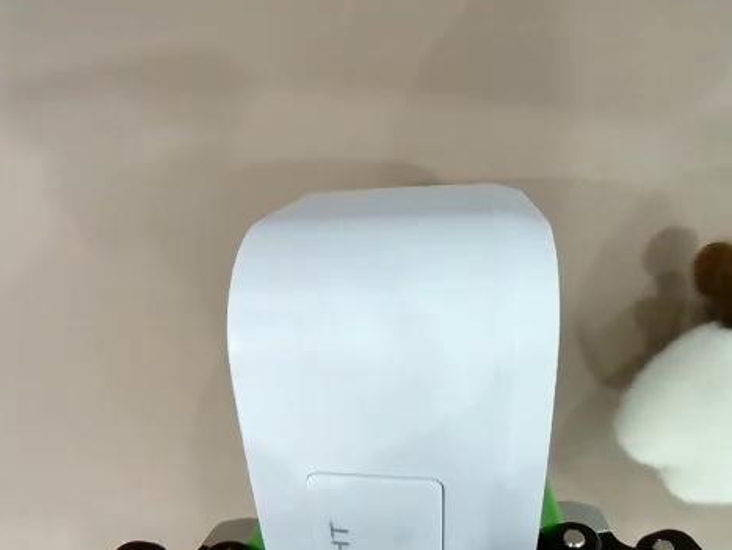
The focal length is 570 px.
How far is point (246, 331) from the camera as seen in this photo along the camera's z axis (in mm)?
84

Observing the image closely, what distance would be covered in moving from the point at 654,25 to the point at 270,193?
0.123 meters

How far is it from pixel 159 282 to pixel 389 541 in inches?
4.56

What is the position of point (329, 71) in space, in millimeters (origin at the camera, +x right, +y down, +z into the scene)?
(-11, -57, 152)

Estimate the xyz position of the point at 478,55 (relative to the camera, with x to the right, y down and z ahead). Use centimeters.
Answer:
(3.0, -6.1, 14.8)

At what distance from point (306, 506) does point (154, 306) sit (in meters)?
0.107

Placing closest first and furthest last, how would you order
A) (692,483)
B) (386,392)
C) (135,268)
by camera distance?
(386,392)
(692,483)
(135,268)

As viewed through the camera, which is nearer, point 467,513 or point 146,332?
point 467,513

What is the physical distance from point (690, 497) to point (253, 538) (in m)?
0.133

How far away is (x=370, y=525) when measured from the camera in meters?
0.089

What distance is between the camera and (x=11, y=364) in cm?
18.4

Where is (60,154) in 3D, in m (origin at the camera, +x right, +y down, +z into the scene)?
(-0.098, -0.040, 0.161)

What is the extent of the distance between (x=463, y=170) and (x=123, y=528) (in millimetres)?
188

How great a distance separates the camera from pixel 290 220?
0.302ft

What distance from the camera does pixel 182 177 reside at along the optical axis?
16.2 centimetres

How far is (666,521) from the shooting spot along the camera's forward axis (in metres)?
0.188

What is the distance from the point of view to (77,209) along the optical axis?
0.546 feet

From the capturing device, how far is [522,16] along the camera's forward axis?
14.4cm

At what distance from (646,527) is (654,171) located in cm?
13.8

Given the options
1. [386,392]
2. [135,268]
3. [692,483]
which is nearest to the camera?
[386,392]

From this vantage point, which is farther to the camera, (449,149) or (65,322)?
(65,322)

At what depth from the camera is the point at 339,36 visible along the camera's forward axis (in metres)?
0.149

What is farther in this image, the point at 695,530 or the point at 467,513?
the point at 695,530
